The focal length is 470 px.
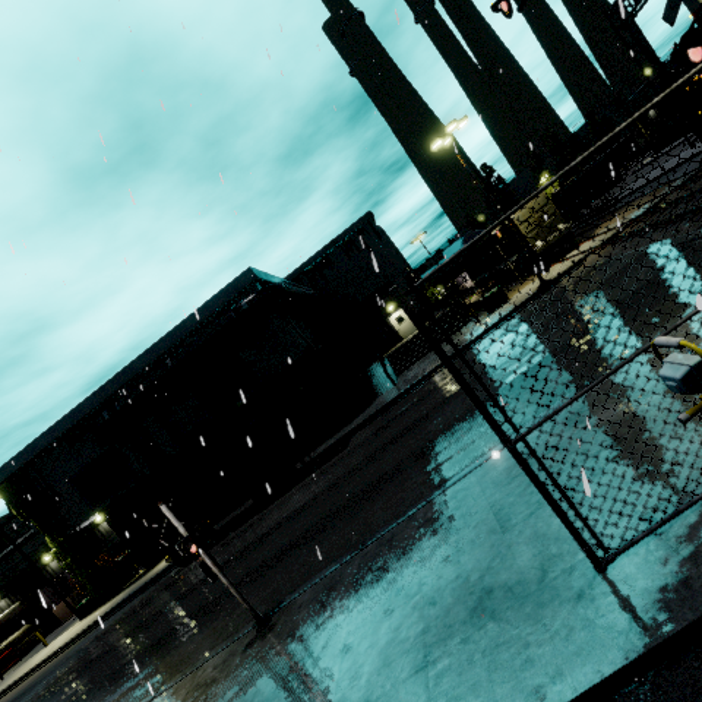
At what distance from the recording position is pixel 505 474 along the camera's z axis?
694cm

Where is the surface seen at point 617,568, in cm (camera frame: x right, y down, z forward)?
(233, 190, 375)

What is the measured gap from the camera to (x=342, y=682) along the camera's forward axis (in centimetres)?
511

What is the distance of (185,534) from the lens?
8338 mm

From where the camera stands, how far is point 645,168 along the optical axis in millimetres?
54885

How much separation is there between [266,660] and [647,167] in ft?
220

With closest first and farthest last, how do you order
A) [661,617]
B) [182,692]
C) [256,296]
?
1. [661,617]
2. [182,692]
3. [256,296]

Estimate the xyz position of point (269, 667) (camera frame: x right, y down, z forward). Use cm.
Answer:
(-117, 466, 671)

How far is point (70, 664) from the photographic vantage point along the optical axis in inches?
820

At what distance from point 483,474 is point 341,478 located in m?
9.60

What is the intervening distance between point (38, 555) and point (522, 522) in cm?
4908

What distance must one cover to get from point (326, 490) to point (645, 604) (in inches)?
544

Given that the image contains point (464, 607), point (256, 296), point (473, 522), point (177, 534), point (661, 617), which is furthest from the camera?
point (256, 296)

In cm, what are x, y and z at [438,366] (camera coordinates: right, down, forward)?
(449, 85, 2340)

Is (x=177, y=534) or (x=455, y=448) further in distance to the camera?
(x=177, y=534)

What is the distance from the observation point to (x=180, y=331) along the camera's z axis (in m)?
28.6

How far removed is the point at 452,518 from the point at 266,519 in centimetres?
1422

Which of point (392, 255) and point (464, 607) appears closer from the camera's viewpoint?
point (464, 607)

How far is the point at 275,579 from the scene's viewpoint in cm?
1126

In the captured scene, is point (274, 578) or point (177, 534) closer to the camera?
point (274, 578)

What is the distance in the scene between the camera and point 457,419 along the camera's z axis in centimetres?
1290

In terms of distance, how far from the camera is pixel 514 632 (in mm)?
3947

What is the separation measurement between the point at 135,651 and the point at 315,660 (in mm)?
11960
